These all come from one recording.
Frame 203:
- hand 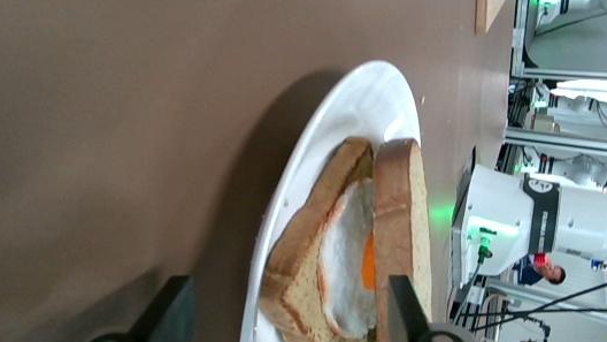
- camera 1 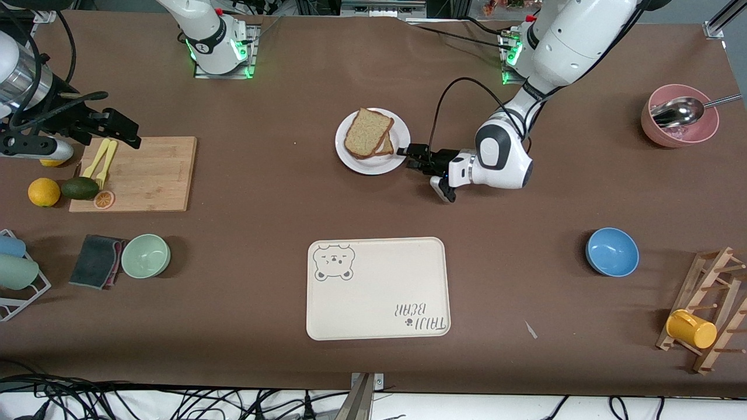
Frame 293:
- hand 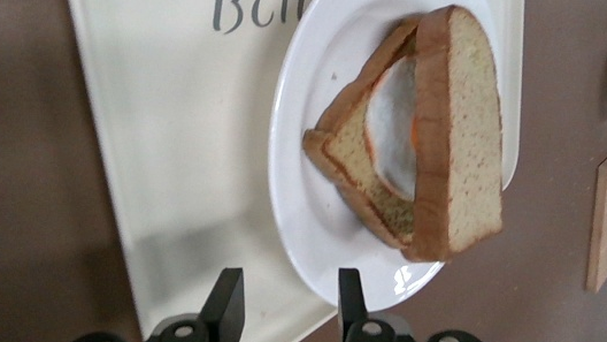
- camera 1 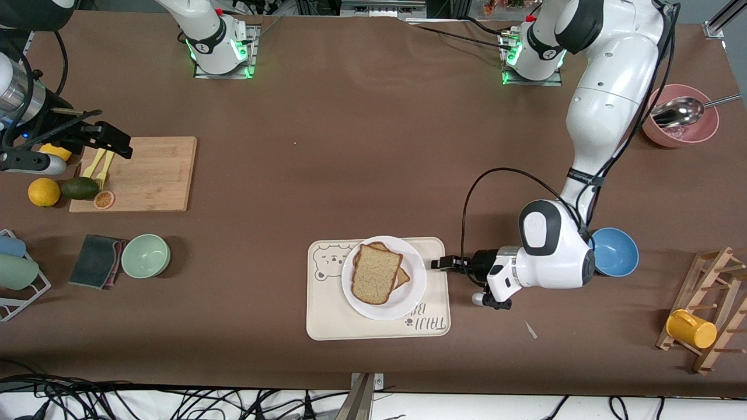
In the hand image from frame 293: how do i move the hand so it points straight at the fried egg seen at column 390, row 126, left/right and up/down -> Go 2.1 in to the right and 2.1 in up.
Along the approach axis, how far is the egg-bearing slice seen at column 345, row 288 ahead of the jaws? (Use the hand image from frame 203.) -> Approx. 2.8 in.
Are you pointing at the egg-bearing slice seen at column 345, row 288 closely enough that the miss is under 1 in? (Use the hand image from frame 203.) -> No
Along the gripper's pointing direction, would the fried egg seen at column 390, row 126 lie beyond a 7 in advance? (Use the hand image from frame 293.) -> No
